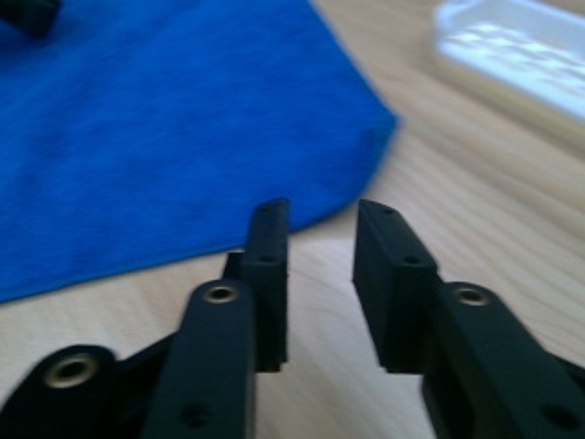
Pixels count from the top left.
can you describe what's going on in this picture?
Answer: a pair of black gripper fingers reaches in from the bottom, held open above a light wood-grain surface. a blue cloth covers much of the upper left, and a pale plastic tray-like object sits at the upper right. a bit of something dark also pokes in at the top left corner.
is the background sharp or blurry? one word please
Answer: blurry
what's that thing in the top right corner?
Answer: it looks like a clear or whitish plastic tray or container, cut off by the edge of the photo.
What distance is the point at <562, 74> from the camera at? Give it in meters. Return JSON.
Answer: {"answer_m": 0.208}
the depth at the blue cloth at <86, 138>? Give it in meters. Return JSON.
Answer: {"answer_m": 0.209}
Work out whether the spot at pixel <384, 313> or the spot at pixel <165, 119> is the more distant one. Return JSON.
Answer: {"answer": "spot at pixel <165, 119>"}
